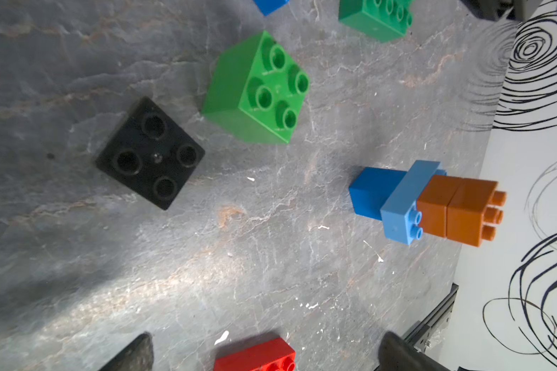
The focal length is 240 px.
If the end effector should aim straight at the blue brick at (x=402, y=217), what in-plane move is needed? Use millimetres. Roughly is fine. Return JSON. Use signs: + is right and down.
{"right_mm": 102, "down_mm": -3}
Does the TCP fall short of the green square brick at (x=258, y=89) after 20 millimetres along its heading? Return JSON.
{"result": true}
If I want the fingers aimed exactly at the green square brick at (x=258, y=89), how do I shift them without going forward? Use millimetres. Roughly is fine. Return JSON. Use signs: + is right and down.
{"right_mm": -2, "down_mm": -85}
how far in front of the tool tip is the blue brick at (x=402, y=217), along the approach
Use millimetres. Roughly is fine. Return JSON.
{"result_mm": 92}
